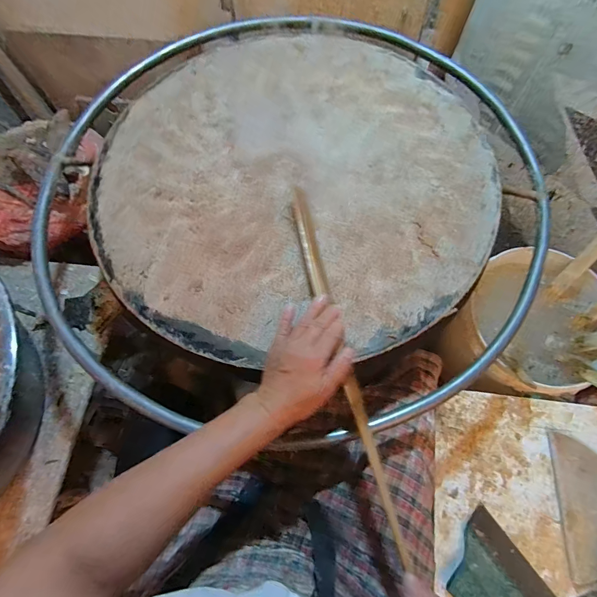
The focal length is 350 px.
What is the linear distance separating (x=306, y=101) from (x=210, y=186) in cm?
23.1

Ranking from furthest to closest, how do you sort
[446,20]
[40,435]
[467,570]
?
[446,20], [40,435], [467,570]

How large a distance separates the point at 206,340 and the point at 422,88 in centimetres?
57.0

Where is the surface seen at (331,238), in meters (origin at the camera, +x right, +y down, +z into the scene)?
(0.051, -0.087, 0.514)

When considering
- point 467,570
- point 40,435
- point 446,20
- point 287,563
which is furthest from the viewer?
point 446,20

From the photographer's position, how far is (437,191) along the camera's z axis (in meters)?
0.537

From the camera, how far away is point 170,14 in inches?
37.02

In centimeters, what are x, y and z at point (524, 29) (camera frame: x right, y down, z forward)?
(44.7, -53.0, 68.3)

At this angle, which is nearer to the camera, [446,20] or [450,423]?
[450,423]

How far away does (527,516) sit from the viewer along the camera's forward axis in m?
0.520

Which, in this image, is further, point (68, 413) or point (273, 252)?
point (68, 413)

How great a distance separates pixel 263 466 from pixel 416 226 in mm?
453

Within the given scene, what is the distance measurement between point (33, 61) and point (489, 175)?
1199 millimetres

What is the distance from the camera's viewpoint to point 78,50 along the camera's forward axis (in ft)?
3.317

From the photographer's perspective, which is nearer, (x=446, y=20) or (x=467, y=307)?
(x=467, y=307)

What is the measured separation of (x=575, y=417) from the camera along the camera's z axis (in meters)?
0.575

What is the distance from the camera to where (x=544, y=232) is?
532 millimetres

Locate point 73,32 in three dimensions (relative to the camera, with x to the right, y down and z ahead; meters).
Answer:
(-0.579, -0.687, 0.973)

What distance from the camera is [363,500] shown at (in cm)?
44.0

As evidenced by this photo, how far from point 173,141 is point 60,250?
15.25 inches

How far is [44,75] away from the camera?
1.040m

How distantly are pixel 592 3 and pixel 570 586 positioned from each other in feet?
3.125

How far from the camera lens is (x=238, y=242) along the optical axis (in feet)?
1.711
